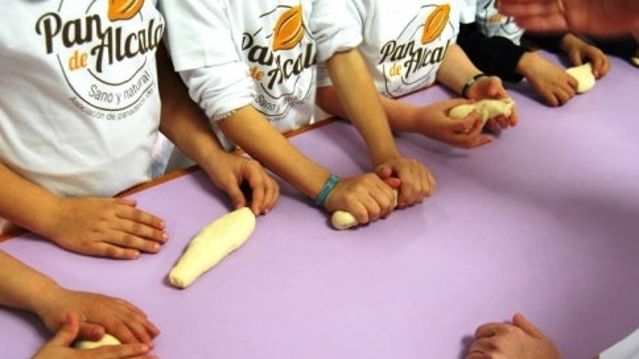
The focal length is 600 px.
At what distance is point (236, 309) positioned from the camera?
61cm

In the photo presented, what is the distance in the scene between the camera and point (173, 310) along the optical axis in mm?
605

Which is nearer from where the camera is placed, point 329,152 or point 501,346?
point 501,346

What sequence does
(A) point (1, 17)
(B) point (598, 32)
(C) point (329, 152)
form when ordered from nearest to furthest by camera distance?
1. (A) point (1, 17)
2. (B) point (598, 32)
3. (C) point (329, 152)

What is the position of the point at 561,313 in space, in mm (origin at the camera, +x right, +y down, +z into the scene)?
(262, 145, 660)

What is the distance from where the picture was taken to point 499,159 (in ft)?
2.94

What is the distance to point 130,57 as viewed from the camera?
705 mm

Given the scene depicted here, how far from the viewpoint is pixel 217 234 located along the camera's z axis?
674 mm

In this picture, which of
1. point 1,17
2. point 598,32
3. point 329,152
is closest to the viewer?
point 1,17

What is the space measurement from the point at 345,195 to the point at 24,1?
404mm

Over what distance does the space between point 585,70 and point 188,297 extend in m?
0.85

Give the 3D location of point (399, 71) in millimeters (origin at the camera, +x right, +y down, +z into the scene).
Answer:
(133, -179, 1001)

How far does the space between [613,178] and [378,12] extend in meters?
0.42

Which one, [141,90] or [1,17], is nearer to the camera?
[1,17]

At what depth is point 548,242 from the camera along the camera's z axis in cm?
75

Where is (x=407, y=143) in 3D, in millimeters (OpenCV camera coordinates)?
(134, -56, 922)

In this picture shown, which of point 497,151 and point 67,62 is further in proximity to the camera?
point 497,151

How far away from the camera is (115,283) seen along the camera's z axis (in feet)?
2.07

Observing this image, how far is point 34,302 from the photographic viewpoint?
22.3 inches

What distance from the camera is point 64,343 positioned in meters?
0.54

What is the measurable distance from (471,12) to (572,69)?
0.22 metres

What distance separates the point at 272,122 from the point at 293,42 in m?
0.13

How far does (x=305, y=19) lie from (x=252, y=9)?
10cm
